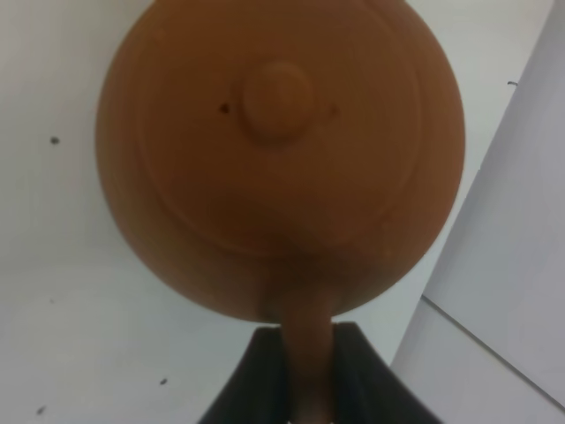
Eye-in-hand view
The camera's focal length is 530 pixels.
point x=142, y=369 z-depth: 11.1 in
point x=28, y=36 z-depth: 7.0 in
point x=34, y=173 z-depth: 7.9 in
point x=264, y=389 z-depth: 3.5 in
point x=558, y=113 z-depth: 13.5 in
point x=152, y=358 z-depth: 11.1 in
